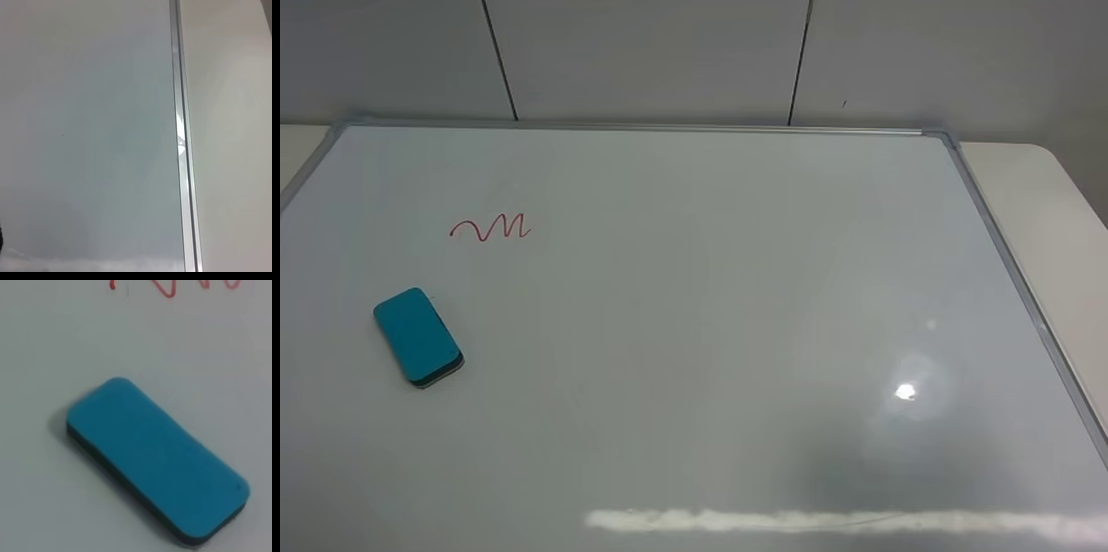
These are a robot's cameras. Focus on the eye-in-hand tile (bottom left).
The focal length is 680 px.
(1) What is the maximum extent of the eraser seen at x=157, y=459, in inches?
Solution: around 4.3 inches
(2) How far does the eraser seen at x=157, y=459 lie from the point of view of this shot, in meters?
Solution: around 0.381 meters
